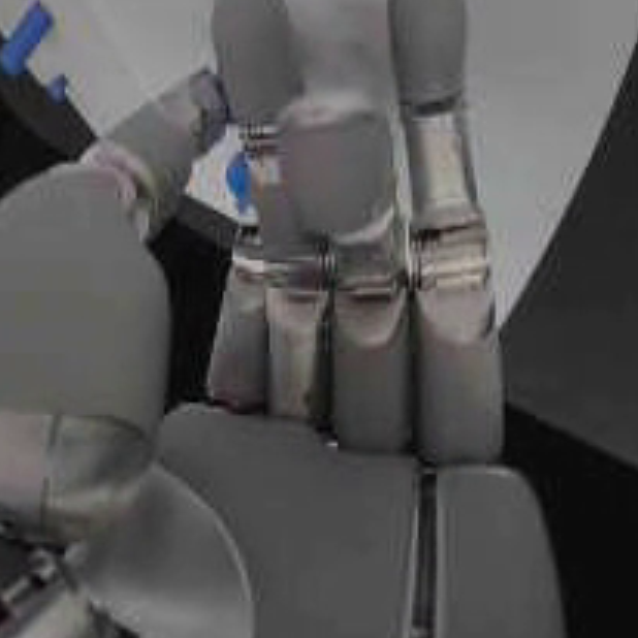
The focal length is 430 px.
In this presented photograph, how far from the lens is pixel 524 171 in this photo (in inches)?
5.77

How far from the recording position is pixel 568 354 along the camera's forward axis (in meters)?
0.267

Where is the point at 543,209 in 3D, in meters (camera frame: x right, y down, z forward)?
(0.091, -0.029, 0.160)

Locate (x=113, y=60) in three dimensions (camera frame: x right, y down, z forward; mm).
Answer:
(-111, -112, 194)

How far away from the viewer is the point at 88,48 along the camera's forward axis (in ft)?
0.610

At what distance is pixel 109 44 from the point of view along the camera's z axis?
18.6 centimetres

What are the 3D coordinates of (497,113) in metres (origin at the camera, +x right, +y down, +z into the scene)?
(0.060, -0.049, 0.128)

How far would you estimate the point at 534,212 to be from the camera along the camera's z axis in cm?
16.4

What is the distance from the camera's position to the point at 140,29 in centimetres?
16.5

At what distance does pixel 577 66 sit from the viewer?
0.099 m

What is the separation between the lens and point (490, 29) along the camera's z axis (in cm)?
10.2

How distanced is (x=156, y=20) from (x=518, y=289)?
21.1cm

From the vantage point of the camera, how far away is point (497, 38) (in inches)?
4.10
